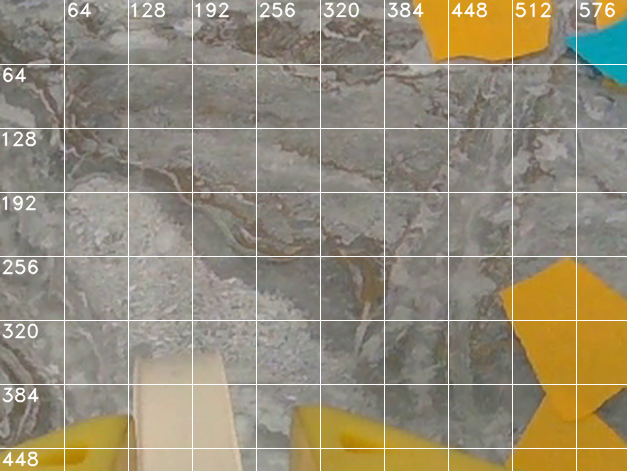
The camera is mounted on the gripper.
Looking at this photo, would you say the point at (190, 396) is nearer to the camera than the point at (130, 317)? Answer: yes
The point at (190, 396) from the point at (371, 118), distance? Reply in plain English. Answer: Around 10.5 inches, point to point.
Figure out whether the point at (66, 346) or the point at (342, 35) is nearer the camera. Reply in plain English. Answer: Going with the point at (66, 346).
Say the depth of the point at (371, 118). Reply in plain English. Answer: Around 13.9 inches.
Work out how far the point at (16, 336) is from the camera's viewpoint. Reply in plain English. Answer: Roughly 13.2 inches.
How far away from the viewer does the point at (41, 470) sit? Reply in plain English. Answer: 2.9 inches, roughly.
